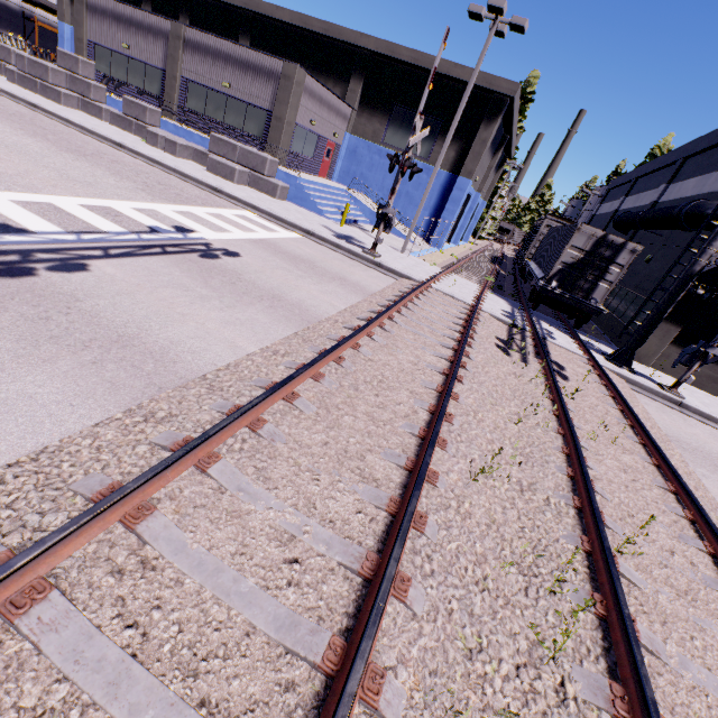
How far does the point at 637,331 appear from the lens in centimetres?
1327

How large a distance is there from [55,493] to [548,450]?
22.1 ft

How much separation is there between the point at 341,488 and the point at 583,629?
8.73 ft

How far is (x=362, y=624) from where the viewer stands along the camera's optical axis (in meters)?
2.66

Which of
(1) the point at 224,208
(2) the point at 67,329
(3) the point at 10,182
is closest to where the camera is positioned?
(2) the point at 67,329

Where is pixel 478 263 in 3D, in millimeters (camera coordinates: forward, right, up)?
(28109, 9355, 7510)

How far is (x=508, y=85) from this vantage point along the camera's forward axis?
22219 mm

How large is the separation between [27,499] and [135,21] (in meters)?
31.3

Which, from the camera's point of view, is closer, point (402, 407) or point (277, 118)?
point (402, 407)

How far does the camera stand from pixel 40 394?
12.3 ft

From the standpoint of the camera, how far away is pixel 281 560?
2.97m

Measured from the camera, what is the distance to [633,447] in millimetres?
7766

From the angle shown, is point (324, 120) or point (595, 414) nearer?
point (595, 414)

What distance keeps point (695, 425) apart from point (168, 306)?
49.4 feet

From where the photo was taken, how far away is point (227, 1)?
87.6 ft

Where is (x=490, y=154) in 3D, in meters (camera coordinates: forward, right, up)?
(30.83, 11.32, 17.58)

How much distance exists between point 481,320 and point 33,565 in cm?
1224

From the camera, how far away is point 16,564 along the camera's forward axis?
2.12m

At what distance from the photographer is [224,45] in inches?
810

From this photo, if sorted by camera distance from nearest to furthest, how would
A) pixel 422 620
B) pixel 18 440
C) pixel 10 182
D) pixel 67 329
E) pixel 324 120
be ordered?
1. pixel 422 620
2. pixel 18 440
3. pixel 67 329
4. pixel 10 182
5. pixel 324 120

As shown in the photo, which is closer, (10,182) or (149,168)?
(10,182)

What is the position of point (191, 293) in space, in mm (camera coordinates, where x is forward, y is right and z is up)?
(6949, -3247, 1270)

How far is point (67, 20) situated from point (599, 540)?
174ft
